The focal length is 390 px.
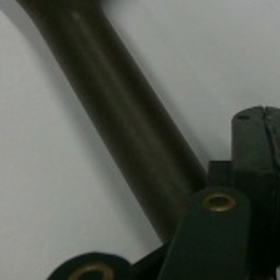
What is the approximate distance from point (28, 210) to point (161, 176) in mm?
45

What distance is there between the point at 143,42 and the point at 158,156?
0.052m

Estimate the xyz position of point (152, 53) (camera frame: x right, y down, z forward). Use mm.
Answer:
(4, -28, 127)

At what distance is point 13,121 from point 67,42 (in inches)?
1.27

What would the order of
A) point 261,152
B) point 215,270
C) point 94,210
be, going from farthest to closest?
point 94,210
point 261,152
point 215,270

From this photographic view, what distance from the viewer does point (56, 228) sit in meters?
0.115

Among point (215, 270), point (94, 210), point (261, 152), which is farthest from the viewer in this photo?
point (94, 210)

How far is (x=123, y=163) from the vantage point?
0.095m

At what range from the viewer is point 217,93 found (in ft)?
0.403

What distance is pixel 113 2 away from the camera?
133 millimetres

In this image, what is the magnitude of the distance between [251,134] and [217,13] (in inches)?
2.47

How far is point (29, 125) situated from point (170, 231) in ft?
0.188

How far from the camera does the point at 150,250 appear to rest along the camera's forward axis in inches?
4.38

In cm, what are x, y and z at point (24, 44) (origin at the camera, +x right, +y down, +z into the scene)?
(-3.5, -3.0, 13.0)

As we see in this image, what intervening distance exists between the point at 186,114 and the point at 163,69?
0.66 inches

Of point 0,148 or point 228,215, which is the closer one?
point 228,215

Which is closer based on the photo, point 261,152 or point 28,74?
point 261,152

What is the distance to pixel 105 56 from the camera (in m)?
0.100

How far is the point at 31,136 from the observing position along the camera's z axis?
12.2 cm

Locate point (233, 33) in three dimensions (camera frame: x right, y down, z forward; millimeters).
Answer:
(32, -36, 128)

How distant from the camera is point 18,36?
131mm

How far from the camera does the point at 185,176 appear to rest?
8.8 cm

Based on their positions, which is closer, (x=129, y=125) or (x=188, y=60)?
(x=129, y=125)
